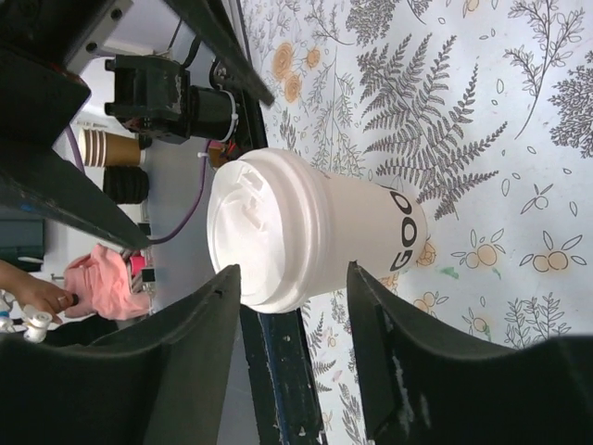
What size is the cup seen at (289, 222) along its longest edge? 12.1 cm
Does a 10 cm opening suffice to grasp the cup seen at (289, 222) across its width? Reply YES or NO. YES
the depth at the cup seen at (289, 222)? 17.0 cm
